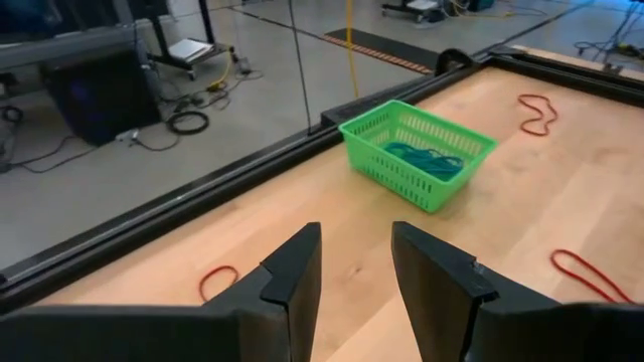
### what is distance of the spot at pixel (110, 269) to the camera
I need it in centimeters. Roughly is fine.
It's 31 centimeters away.

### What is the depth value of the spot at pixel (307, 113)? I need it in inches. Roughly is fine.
Roughly 88 inches.

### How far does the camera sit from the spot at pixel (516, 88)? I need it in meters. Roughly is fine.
Approximately 0.61 meters.

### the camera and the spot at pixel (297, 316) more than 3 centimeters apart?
yes

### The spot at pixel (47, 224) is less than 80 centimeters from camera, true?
no

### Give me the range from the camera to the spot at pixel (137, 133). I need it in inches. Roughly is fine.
I'd estimate 81 inches.

